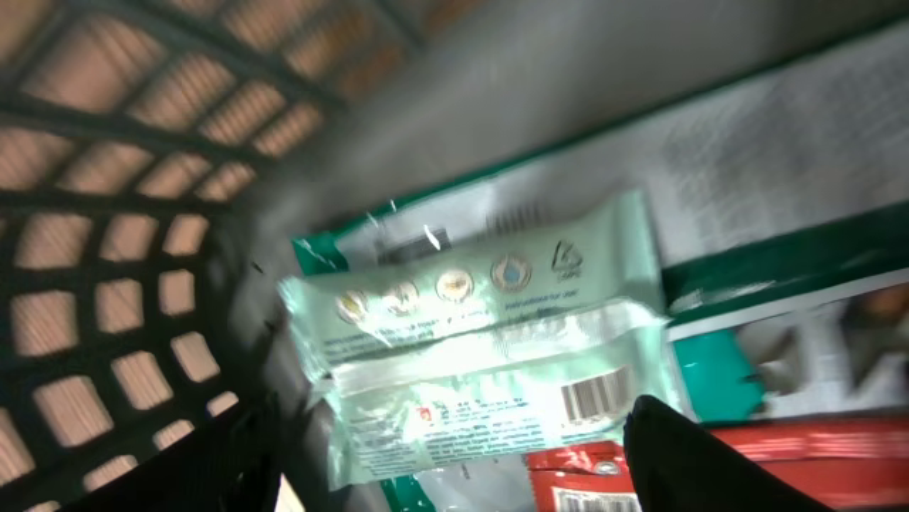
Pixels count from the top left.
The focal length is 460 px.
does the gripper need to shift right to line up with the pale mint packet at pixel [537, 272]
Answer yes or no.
Yes.
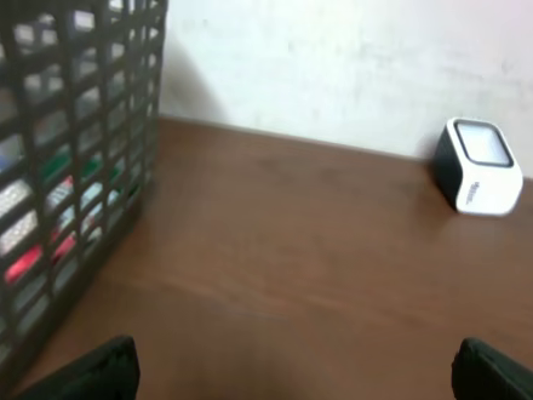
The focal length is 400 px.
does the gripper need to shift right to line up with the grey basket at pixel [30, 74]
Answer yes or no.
No.
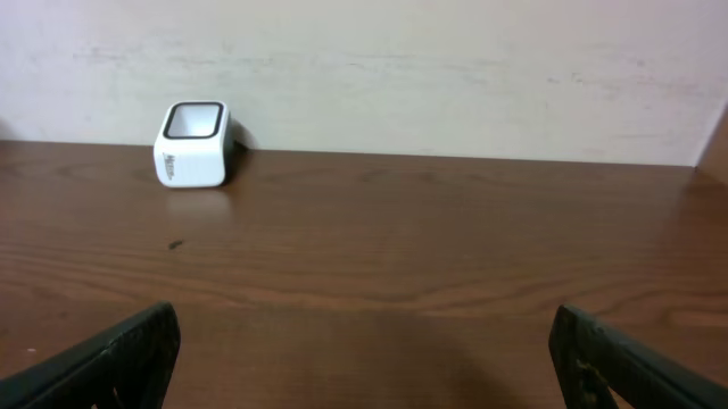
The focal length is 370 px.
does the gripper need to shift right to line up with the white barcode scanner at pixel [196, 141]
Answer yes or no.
No.
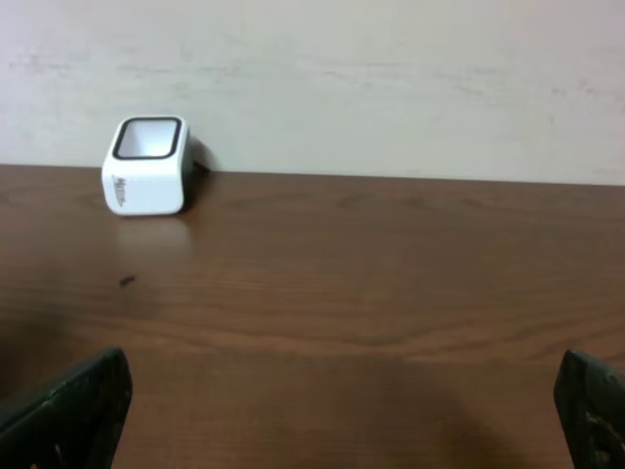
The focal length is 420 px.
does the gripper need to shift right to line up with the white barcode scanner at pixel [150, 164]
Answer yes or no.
No.
